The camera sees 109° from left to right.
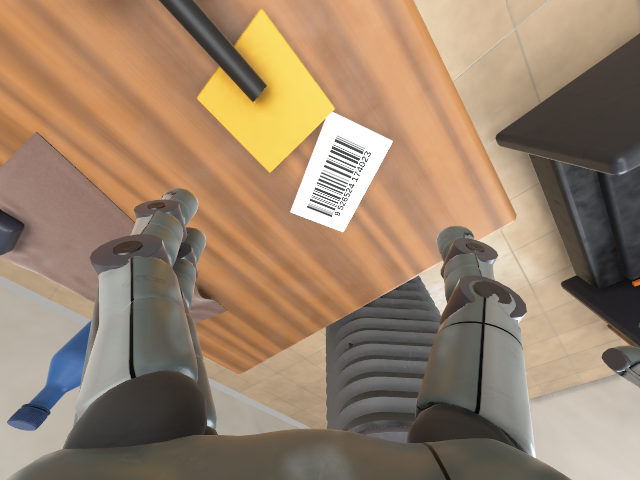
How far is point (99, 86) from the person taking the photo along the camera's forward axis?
23.8 cm

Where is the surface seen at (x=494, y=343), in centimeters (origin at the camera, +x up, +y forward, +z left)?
(-2.7, 5.9, -4.5)

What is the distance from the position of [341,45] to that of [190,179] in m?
0.225

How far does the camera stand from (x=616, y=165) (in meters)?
0.507

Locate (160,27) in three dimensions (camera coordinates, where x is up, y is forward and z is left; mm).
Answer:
(199, 213, 149)

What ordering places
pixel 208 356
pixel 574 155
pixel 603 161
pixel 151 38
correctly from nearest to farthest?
pixel 151 38, pixel 208 356, pixel 603 161, pixel 574 155

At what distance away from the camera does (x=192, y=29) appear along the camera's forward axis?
0.191 metres

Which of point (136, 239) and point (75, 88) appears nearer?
point (136, 239)

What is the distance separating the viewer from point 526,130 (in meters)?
0.748

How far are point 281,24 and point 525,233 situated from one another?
4.650 feet

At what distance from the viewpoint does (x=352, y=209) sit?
0.302 metres

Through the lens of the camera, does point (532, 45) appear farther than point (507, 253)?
No

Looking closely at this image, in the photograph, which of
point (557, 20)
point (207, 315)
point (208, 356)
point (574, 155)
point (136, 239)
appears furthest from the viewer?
point (557, 20)

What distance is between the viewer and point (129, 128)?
0.258m

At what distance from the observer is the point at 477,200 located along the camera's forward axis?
0.296 meters

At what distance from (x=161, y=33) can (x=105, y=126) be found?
122 mm

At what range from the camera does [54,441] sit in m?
1.217

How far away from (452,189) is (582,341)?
2.212 meters

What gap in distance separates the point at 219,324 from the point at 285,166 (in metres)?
0.330

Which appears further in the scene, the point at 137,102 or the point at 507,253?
the point at 507,253

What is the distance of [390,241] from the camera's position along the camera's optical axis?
330 millimetres

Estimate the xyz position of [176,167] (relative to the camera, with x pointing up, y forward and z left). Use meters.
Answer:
(0.089, 0.280, 0.176)

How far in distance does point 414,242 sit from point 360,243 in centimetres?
7.8
